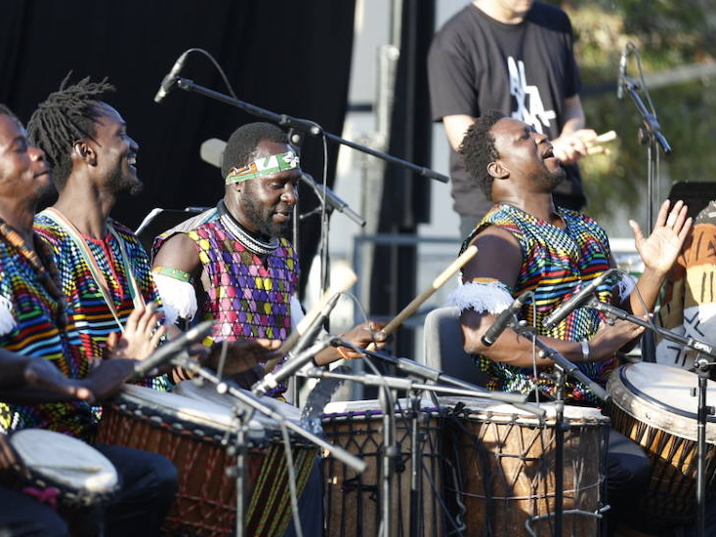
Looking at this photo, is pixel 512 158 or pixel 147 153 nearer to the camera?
pixel 512 158

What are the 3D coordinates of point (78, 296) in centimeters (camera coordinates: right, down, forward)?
(-77, 8, 1043)

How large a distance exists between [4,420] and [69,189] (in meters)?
1.10

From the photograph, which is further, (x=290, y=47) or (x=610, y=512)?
(x=290, y=47)

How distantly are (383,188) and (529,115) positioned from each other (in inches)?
281

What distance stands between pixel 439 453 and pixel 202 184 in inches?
322

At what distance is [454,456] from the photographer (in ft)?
38.0

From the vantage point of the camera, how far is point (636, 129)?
3632cm

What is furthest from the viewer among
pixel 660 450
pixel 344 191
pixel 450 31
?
pixel 344 191

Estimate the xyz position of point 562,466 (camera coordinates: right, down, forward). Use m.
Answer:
(0.60, 0.58, 11.09)

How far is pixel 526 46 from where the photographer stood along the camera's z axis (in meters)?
15.7

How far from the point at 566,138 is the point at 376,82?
380 inches

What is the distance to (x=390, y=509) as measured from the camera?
10.1 metres

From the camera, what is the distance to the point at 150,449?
9782mm

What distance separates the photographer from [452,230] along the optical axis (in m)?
25.9

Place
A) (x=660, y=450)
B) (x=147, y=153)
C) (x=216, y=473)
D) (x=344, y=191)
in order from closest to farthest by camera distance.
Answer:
(x=216, y=473) → (x=660, y=450) → (x=147, y=153) → (x=344, y=191)

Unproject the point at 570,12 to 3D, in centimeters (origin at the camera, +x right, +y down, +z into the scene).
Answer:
(201, -242, 3575)

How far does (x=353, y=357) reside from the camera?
11737 mm

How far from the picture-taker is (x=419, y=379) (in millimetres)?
10030

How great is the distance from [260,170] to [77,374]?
193 cm

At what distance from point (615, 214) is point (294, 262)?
85.4 ft

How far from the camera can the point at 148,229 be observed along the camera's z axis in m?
13.4

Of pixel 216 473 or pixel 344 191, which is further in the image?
pixel 344 191
